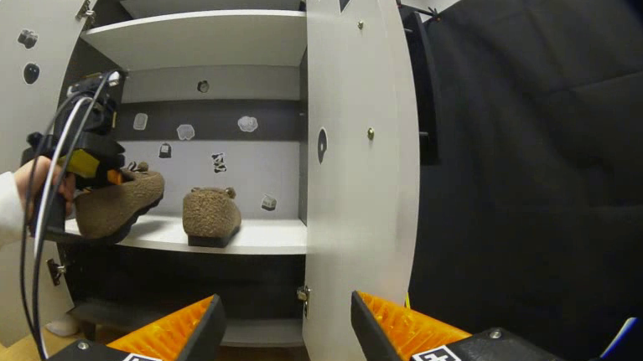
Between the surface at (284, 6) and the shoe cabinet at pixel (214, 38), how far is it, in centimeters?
24.2

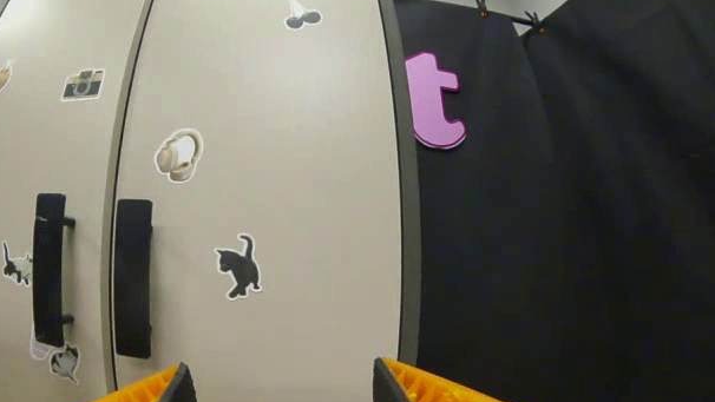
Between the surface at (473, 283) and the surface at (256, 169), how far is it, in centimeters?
68.9

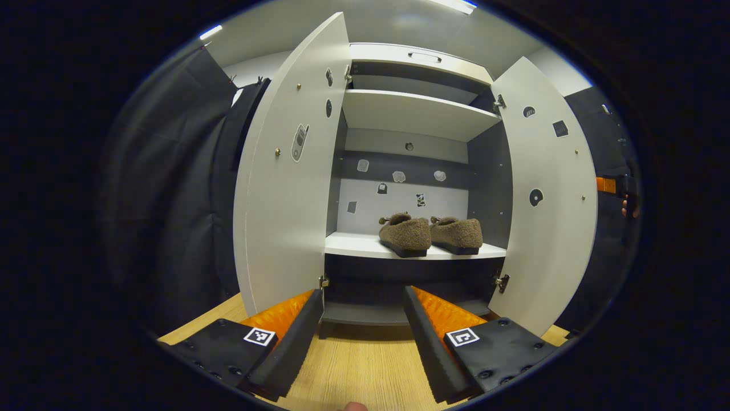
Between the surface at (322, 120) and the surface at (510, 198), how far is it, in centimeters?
54.1

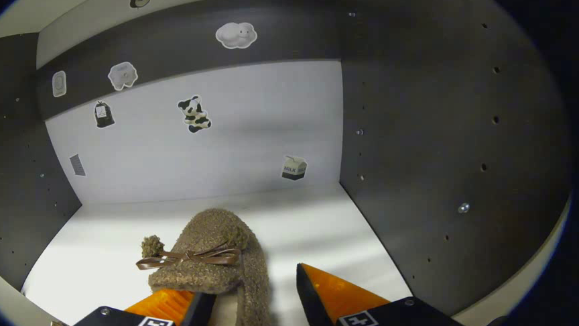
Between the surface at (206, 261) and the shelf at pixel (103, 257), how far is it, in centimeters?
21.1

